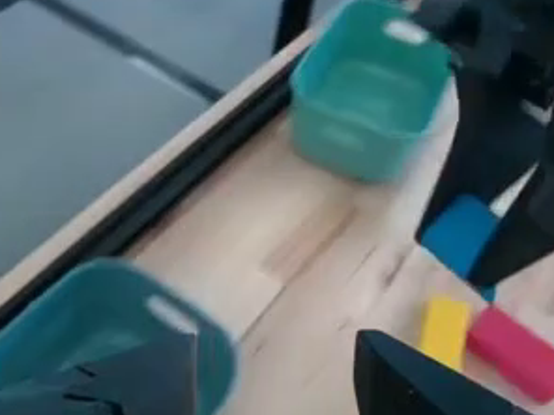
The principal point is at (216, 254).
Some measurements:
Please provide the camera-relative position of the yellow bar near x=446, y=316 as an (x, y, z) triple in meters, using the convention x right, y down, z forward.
0.141, 0.038, 0.374

